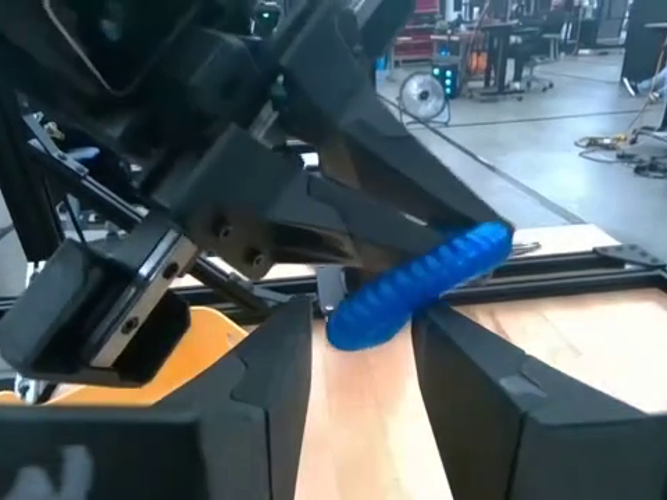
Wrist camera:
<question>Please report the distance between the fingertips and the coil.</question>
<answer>1.9 cm.</answer>
